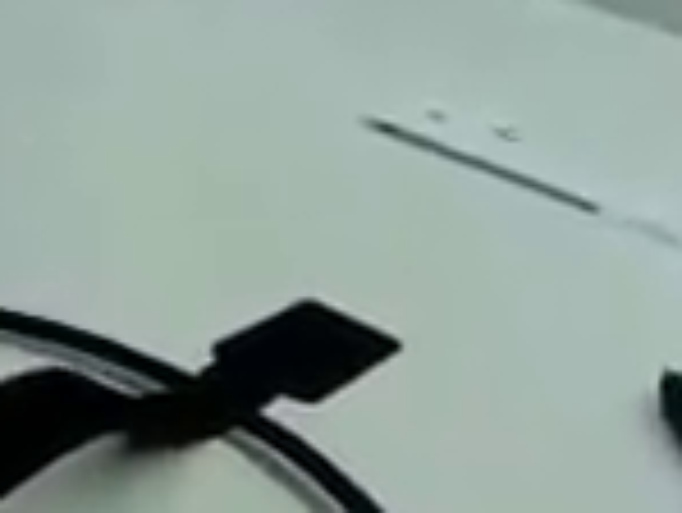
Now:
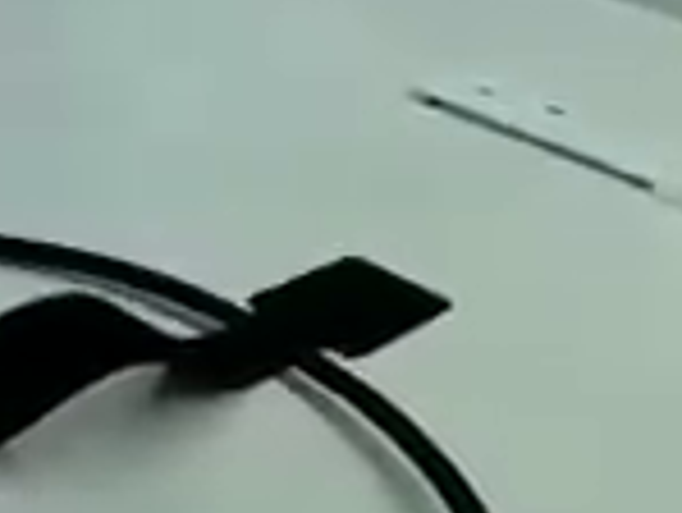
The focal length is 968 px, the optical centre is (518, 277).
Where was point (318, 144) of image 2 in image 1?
[274, 181]
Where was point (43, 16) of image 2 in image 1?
[7, 52]
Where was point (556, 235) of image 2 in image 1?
[502, 268]
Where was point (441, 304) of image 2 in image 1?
[391, 345]
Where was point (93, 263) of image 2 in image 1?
[62, 320]
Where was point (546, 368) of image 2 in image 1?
[488, 407]
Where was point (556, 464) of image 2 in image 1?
[494, 504]
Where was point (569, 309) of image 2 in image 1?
[512, 345]
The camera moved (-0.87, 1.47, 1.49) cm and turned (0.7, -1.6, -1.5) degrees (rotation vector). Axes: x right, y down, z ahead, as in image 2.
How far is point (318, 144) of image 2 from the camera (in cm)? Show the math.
In image 1: (274, 181)
Lens distortion: too large to triangulate
Depth: about 34.9 cm
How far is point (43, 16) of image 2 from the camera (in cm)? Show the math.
In image 1: (7, 52)
Lens distortion: too large to triangulate
Depth: about 43.1 cm
